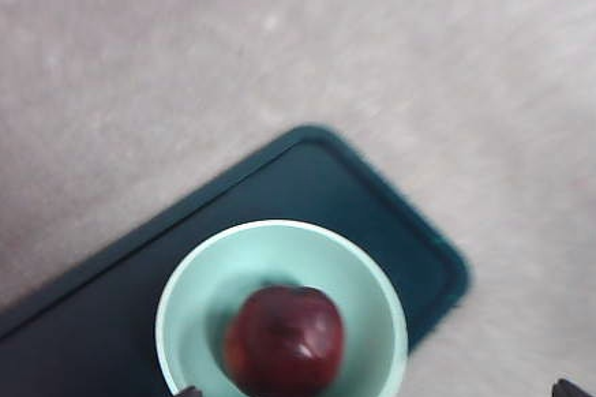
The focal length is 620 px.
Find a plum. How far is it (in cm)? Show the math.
Pixel: (284, 345)
Edges: (224, 345), (344, 345)
Span in the image = 344 - 224 = 120 px
Physical span ≈ 6.2 cm
Depth = focal length × physical span / span in the image = 620 × 6.2 / 120 = 32.0 cm
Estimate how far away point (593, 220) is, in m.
0.474
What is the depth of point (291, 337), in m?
0.304
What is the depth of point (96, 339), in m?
0.331
